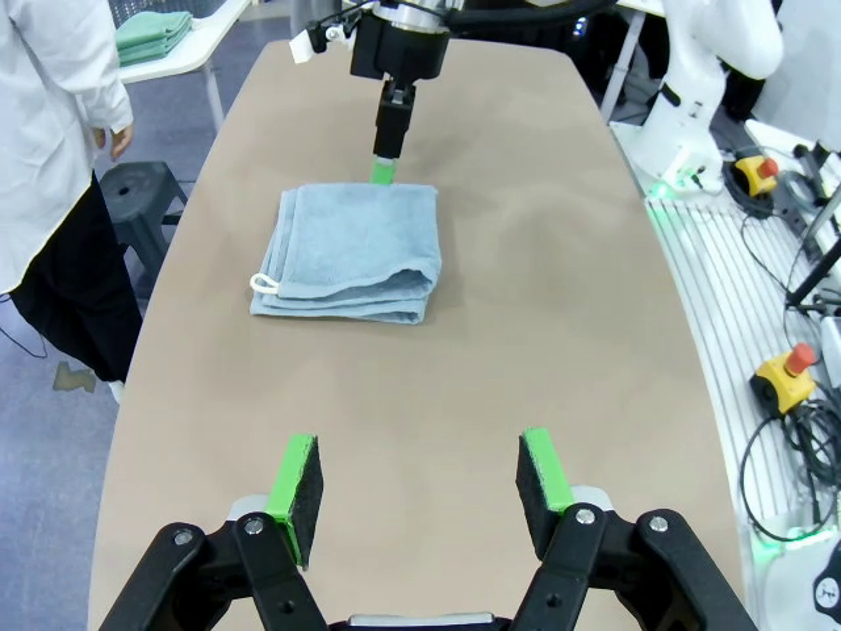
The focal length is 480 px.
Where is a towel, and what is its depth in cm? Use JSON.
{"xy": [355, 253], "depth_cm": 50.5}
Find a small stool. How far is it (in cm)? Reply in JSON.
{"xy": [138, 189], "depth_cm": 121.9}
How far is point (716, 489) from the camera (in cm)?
38.2
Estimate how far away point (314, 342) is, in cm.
44.6
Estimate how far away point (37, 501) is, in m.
1.087
